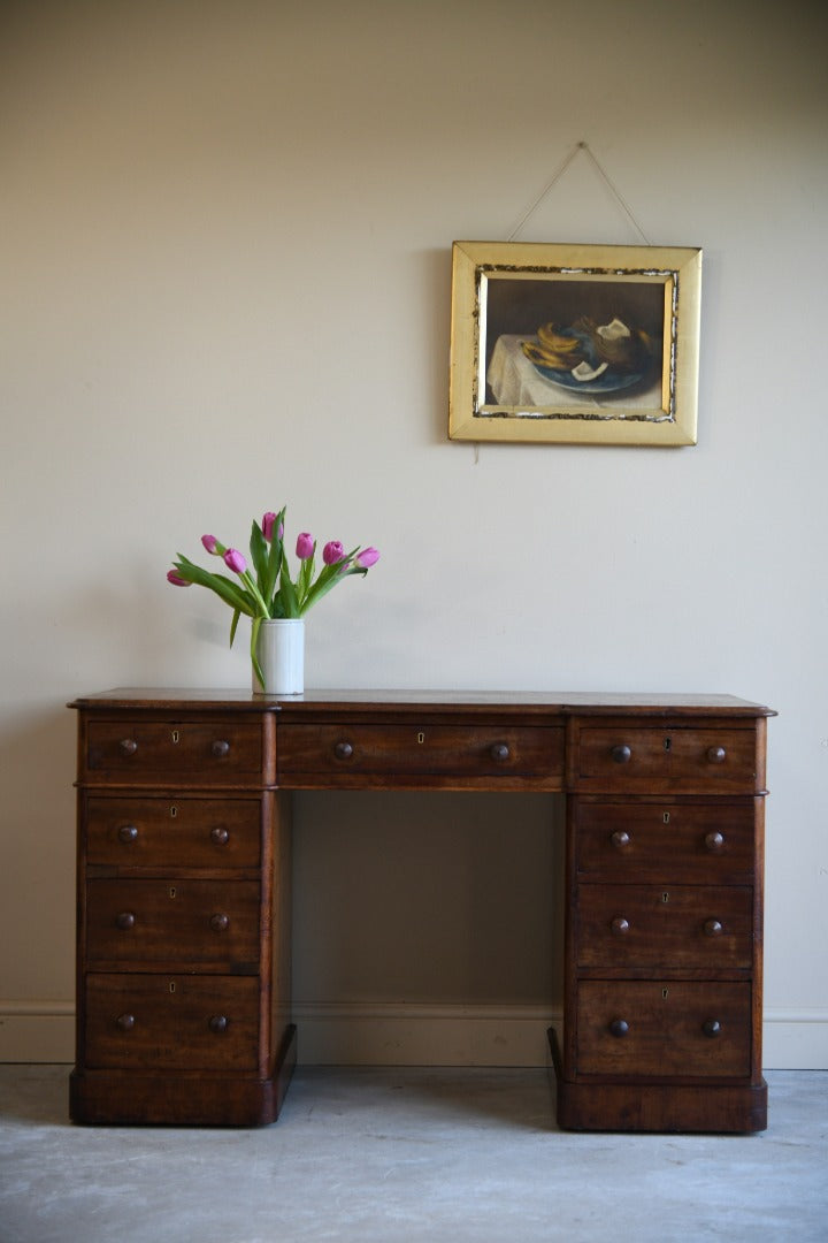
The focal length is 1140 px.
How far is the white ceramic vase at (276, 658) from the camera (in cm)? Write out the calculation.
Edges: (280, 618), (278, 696)
Physical size ~ 19.1 cm
Apparent size = sqrt((280 - 278)**2 + (696 - 618)**2) = 78 px
Depth = focal length * physical size / apparent size = 1140 * 19.1 / 78 = 279.2 cm
